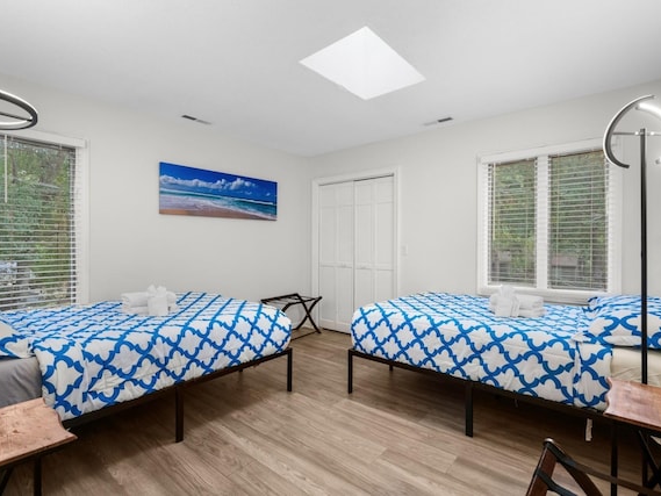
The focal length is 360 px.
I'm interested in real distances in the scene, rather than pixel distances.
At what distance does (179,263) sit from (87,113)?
1630 millimetres

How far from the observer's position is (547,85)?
2979mm

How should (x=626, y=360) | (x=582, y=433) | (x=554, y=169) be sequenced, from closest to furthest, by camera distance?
(x=626, y=360) < (x=582, y=433) < (x=554, y=169)

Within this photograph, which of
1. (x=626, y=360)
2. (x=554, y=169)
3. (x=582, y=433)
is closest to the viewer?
(x=626, y=360)

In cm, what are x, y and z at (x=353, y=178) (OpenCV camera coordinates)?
(31, -95, 487)

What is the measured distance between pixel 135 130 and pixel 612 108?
4350mm

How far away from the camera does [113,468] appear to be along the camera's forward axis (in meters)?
1.97

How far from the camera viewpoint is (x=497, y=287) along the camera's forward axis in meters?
3.71

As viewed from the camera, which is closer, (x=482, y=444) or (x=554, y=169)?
(x=482, y=444)

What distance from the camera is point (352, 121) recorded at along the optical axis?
12.6ft

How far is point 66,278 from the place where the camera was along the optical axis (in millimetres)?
3095

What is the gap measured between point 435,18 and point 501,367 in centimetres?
218

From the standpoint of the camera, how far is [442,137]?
408 cm

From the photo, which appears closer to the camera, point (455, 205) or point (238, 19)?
point (238, 19)

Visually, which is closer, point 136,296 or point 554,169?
point 136,296

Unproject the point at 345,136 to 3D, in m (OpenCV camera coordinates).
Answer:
(0.18, -1.37, 4.39)

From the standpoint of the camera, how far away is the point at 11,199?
2780mm

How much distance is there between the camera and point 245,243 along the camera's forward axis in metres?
4.54

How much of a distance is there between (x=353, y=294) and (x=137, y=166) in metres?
3.02

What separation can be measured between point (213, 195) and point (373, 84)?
86.6 inches

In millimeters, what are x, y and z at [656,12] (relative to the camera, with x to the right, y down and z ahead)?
(1854, -1340, 2062)

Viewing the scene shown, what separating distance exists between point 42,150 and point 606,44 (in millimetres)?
4309

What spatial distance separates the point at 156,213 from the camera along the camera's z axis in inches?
144
